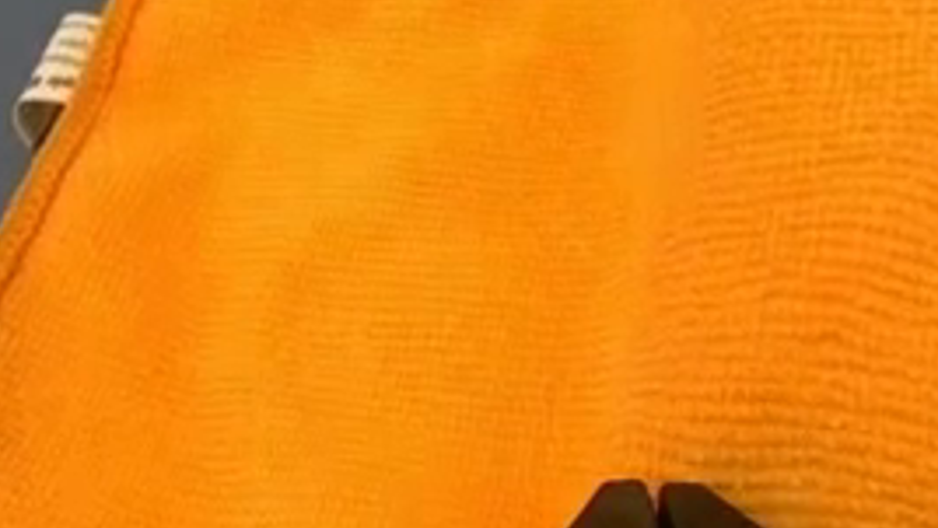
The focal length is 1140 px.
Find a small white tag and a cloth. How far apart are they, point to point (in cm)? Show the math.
Small white tag: at (40, 103), depth ≈ 18.9 cm
Cloth: at (547, 194), depth ≈ 17.2 cm
Gap across the image ≈ 8.7 cm
Depth gap = 18.9 - 17.2 = 1.7 cm
Total distance = √(gap across the image² + depth gap²) = √(8.7² + 1.7²) = 8.9 cm
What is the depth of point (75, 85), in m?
0.19
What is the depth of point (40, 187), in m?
0.18
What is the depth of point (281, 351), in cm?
16.4
